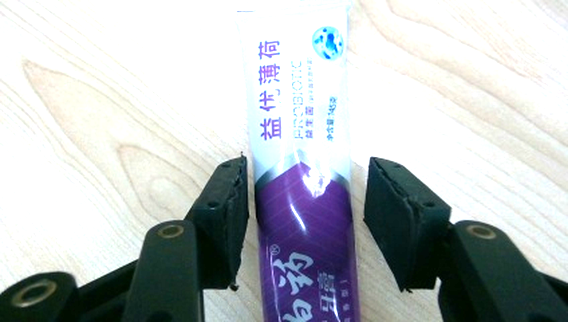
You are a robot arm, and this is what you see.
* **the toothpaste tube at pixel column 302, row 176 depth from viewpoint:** 10 centimetres
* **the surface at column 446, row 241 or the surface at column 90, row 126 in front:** the surface at column 446, row 241
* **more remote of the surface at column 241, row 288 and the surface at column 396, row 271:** the surface at column 241, row 288
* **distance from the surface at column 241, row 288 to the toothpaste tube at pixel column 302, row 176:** 5 centimetres
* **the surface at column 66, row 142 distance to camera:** 12 centimetres
